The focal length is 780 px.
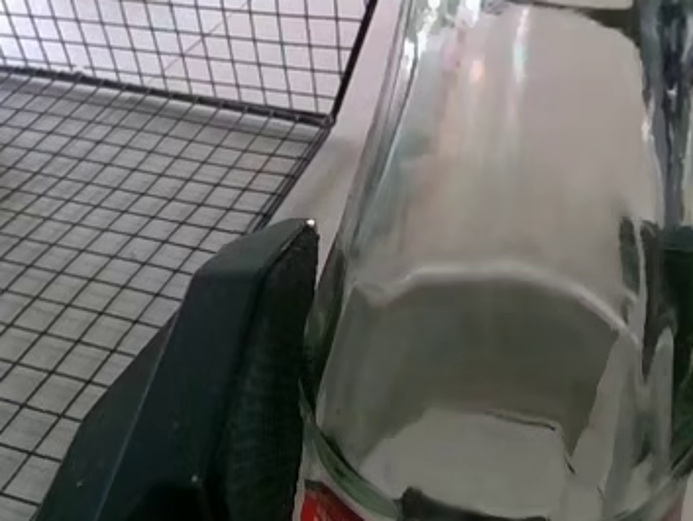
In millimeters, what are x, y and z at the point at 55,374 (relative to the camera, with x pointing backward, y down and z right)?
(-240, 33, -85)

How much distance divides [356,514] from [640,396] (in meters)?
0.032

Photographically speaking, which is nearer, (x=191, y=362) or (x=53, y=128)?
(x=191, y=362)

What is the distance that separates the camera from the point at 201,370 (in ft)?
0.233

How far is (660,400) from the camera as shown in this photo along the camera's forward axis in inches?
3.03

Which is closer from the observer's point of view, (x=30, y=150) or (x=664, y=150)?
(x=664, y=150)

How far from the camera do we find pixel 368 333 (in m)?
0.081

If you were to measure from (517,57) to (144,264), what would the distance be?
0.732ft

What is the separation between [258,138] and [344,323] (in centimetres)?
26.7

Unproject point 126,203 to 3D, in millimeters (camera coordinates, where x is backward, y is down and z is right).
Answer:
(-306, -22, -84)

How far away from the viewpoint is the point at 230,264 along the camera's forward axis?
86 mm

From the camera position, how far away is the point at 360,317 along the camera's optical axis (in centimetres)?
8.2

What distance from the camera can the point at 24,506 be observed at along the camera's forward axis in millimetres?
207

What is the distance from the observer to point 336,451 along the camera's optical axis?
8.6 centimetres

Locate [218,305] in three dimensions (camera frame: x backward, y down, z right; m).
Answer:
(-0.079, 0.004, -0.012)

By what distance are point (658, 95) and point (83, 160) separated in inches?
11.56

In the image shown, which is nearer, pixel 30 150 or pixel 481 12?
pixel 481 12

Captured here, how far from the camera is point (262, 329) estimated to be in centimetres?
7.8

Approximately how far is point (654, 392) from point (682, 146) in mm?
25

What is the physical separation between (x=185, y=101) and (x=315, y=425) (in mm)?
299

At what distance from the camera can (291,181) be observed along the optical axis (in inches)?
12.33
